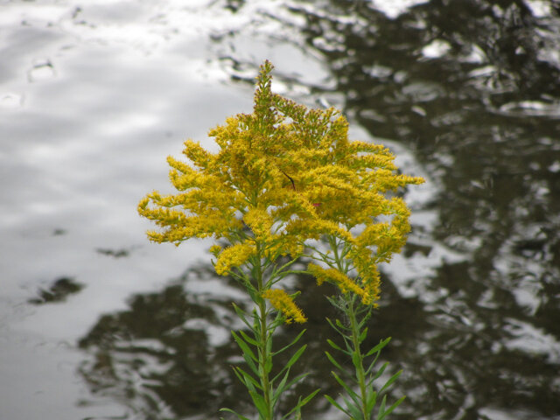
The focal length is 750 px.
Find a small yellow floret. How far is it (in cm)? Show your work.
Position in the image: (284, 305)
Opposite edges: (266, 290), (304, 321)
Apparent span = sqrt((304 - 266)**2 + (321 - 290)**2) = 49 px
True span ~ 3.3 cm
Depth = focal length * true span / apparent span = 750 * 3.3 / 49 = 50.5 cm
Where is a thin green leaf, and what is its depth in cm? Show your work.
Position in the image: (346, 388)
Opposite edges: (332, 372), (359, 405)
Apparent span = sqrt((359 - 332)**2 + (405 - 372)**2) = 43 px
True span ~ 3.2 cm
Depth = focal length * true span / apparent span = 750 * 3.2 / 43 = 55.8 cm
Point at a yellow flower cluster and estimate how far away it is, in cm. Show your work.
Position in the image: (285, 190)
Opposite edges: (141, 200), (403, 203)
Apparent span = sqrt((403 - 141)**2 + (203 - 200)**2) = 262 px
True span ~ 17.9 cm
Depth = focal length * true span / apparent span = 750 * 17.9 / 262 = 51.2 cm
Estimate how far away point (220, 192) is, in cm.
51.4
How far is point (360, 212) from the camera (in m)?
0.541
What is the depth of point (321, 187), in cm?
51.4
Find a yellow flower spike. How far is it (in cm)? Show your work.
Position in the image: (339, 282)
Opposite edges: (308, 266), (372, 298)
Apparent span = sqrt((372 - 308)**2 + (298 - 266)**2) = 72 px
True span ~ 5.0 cm
Depth = focal length * true span / apparent span = 750 * 5.0 / 72 = 52.1 cm
